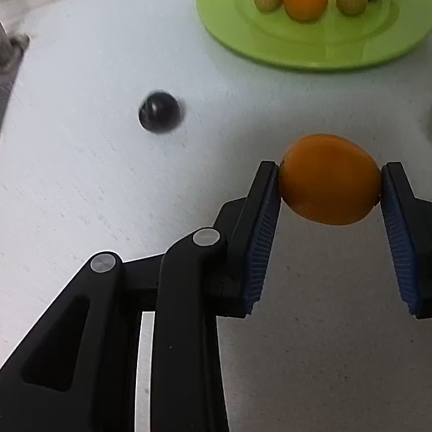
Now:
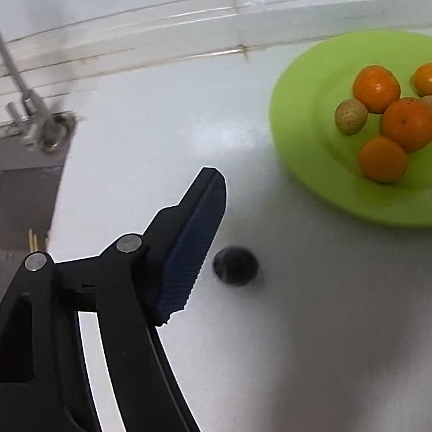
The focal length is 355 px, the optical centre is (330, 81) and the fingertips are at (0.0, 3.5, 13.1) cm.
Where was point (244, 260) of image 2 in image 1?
[169, 104]
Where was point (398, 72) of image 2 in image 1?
out of view
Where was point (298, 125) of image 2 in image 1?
[224, 11]
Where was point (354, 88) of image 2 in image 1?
out of view
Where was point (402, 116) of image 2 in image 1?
out of view
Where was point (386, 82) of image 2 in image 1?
out of view
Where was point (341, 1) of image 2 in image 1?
out of view
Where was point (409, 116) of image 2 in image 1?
out of view
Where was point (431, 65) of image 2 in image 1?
out of view
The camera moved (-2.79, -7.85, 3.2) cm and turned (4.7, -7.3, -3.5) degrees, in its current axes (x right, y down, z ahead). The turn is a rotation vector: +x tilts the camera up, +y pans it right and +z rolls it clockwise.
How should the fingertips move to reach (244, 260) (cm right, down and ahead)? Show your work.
In image 1: (169, 104)
Lens distortion: too large to triangulate
Depth ~ 18.2 cm
Right of the camera ~ -4.9 cm
Down from the camera ~ 10.4 cm
Offset = (right, down, depth) - fingertips = (-4.9, 10.4, 18.2) - (0.0, 3.5, 13.1) = (-4.9, 6.9, 5.1) cm
Between the fingers? no
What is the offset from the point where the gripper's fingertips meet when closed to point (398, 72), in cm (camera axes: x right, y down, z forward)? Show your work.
In image 1: out of view, so can't triangulate
Depth ~ 33.8 cm
Right of the camera = (x - centre x) * depth / focal length = (398 - 330) * 33.8 / 355 = 6.5 cm
Down from the camera = (y - centre y) * depth / focal length = (72 - 81) * 33.8 / 355 = -0.9 cm
Offset = (right, down, depth) - fingertips = (6.5, -0.9, 33.8) - (0.0, 3.5, 13.1) = (6.5, -4.4, 20.7) cm
Between the fingers? no
